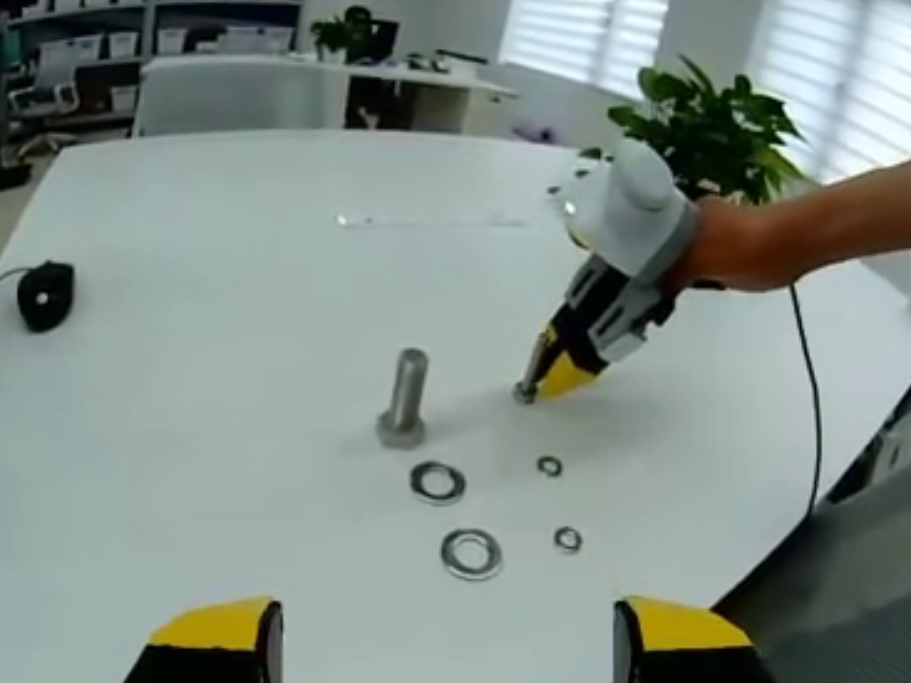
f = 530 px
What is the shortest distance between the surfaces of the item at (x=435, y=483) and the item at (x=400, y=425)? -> 1.6 cm
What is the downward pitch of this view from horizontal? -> 32°
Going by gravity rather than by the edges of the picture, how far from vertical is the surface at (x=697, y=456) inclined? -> 90°
